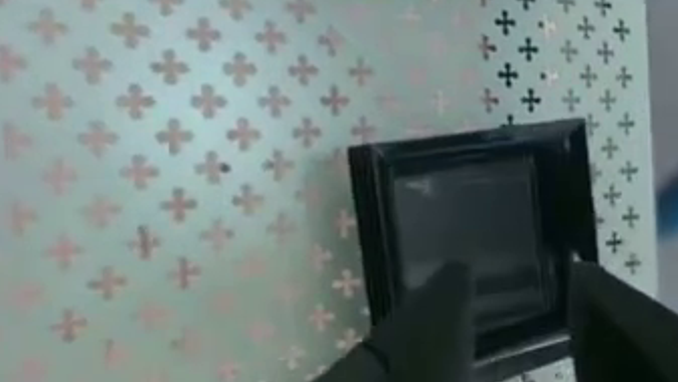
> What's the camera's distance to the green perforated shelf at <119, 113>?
15.4 centimeters.
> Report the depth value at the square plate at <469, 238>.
15.9 centimeters.
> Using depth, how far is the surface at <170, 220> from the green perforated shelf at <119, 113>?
2.6 centimeters.
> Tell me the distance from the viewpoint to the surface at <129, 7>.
15.4 centimeters.
